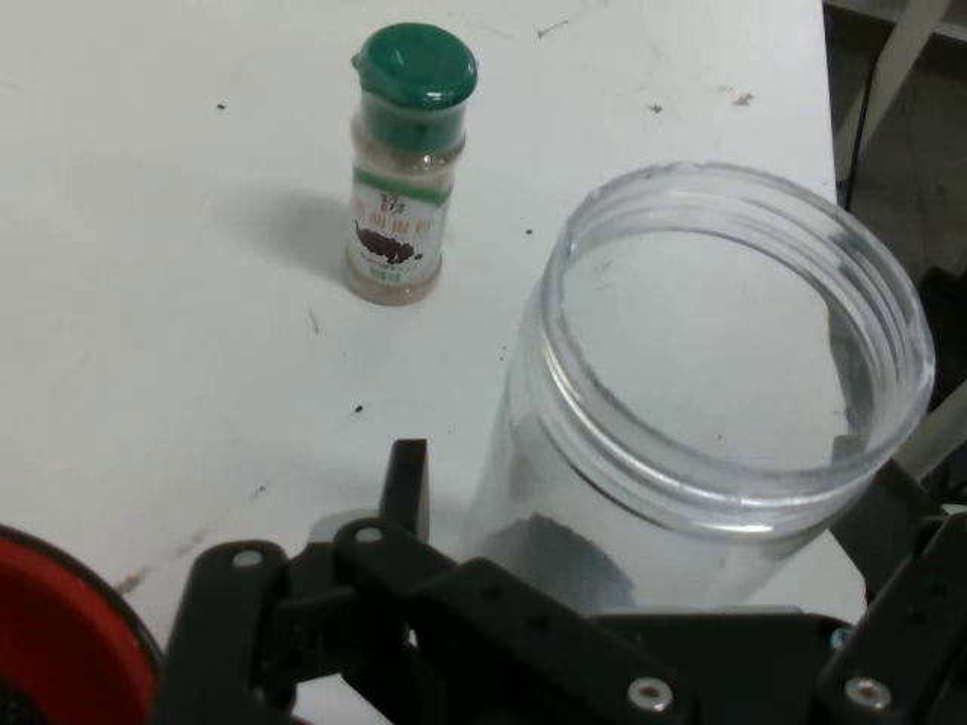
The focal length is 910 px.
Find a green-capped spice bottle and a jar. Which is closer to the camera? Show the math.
Green-capped spice bottle: pixel (417, 68), depth ≈ 27.9 cm
Jar: pixel (667, 472), depth ≈ 13.3 cm
Depths: 13.3 < 27.9
Answer: jar
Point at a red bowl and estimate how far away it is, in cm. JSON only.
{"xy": [79, 650], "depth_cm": 22.9}
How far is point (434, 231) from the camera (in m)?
0.329
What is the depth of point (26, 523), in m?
0.292
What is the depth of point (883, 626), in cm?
10.7
